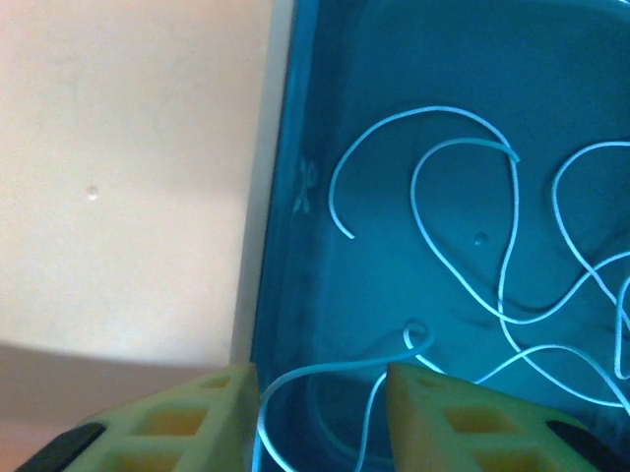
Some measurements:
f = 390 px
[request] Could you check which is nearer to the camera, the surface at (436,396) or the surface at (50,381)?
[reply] Pretty sure it's the surface at (436,396).
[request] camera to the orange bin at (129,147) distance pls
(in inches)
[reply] Maybe 6.4 inches.
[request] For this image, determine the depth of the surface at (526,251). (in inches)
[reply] Close to 6.4 inches.
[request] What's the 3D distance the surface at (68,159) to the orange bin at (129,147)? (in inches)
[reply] 1.1 inches or so.
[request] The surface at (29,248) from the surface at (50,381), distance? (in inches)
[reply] approx 2.3 inches
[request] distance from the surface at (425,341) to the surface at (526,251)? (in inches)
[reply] ~2.3 inches
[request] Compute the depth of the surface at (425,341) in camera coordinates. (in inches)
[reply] It's 6.5 inches away.
